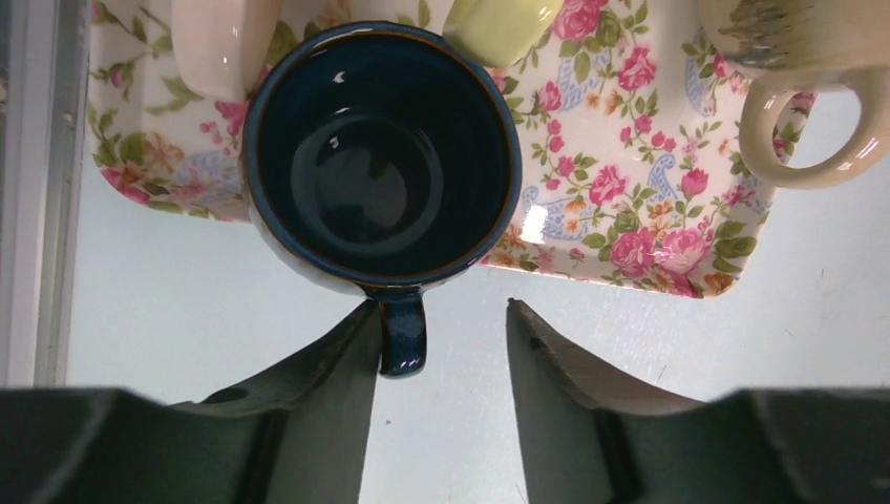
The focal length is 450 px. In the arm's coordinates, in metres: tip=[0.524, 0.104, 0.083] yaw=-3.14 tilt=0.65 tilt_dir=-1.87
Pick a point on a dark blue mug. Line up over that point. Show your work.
Dark blue mug: at (383, 173)
Where the gripper would land: (415, 260)
Error right in the picture: about -0.016 m
Error up in the picture: about 0.043 m
Picture right, in the arm's axes = (cos(yaw), sin(yaw)) = (cos(-3.14), sin(-3.14)) = (-1.000, -0.002)
Picture up, in the arm's axes = (-sin(yaw), cos(yaw)) = (0.002, -1.000)
Move = error right * picture right + error up * picture up = -0.016 * (-1.000, -0.002) + 0.043 * (0.002, -1.000) = (0.016, -0.043) m
Goal = tip + move = (0.524, 0.104) + (0.016, -0.043) = (0.540, 0.061) m
Length of the move = sqrt(0.016^2 + (-0.043)^2) = 0.046 m
Lined up before the move (within 0.02 m)? 0.046 >= 0.02, so no
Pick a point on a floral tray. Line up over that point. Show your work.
Floral tray: at (630, 227)
Where the gripper would land: (415, 260)
Error right in the picture: about 0.110 m
Error up in the picture: about 0.010 m
Picture right, in the arm's axes = (cos(yaw), sin(yaw)) = (cos(-3.14), sin(-3.14)) = (-1.000, -0.002)
Picture up, in the arm's axes = (-sin(yaw), cos(yaw)) = (0.002, -1.000)
Move = error right * picture right + error up * picture up = 0.110 * (-1.000, -0.002) + 0.010 * (0.002, -1.000) = (-0.110, -0.010) m
Goal = tip + move = (0.524, 0.104) + (-0.110, -0.010) = (0.414, 0.094) m
Length of the move = sqrt((-0.110)^2 + (-0.010)^2) = 0.110 m
Lined up before the move (within 0.02 m)? 0.110 >= 0.02, so no
